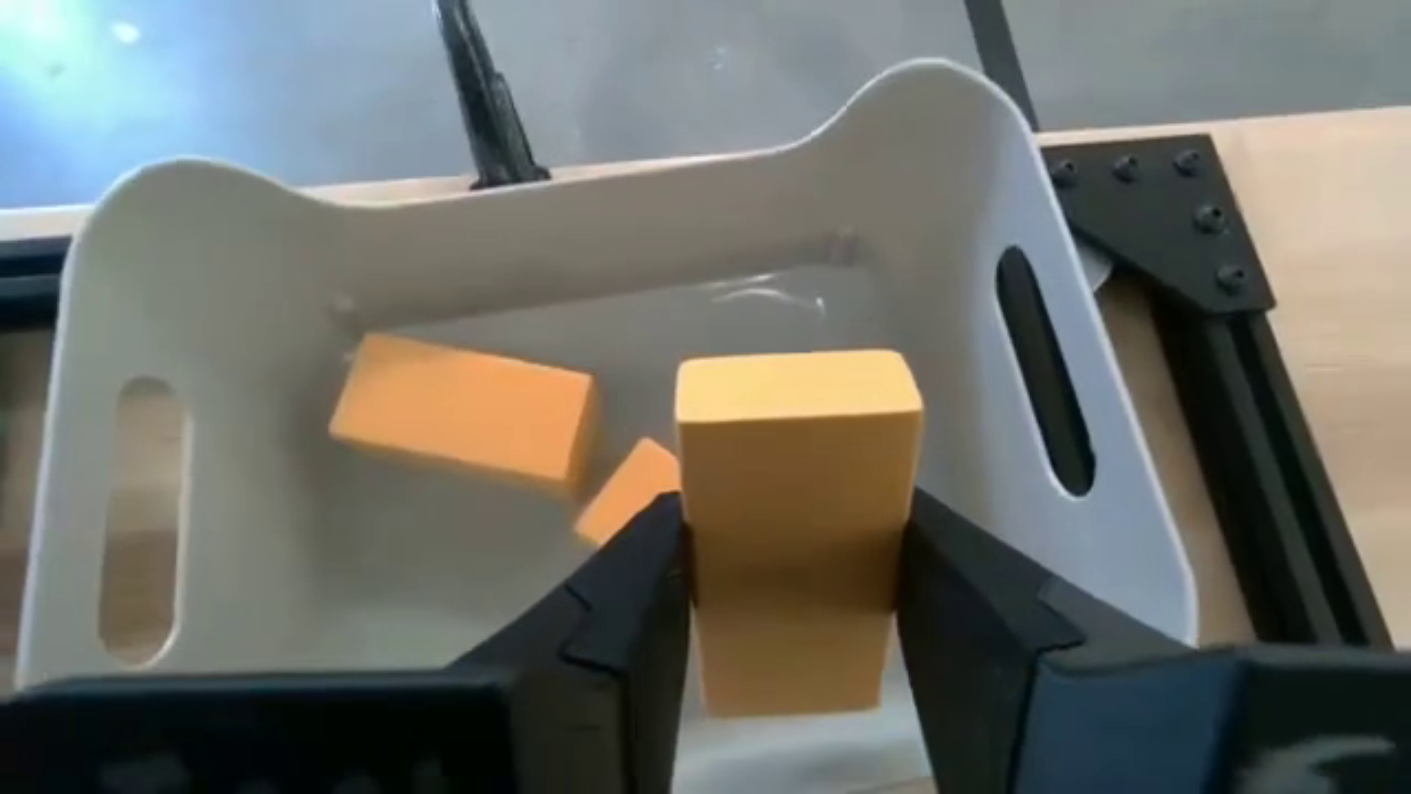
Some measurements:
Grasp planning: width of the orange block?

27 mm.

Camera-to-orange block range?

85 mm.

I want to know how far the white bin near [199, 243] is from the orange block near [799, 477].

154 mm.

